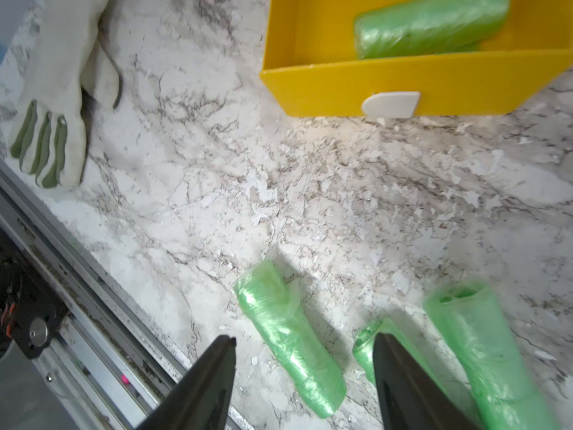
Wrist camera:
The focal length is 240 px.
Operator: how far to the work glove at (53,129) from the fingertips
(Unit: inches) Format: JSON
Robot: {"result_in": 16.1}
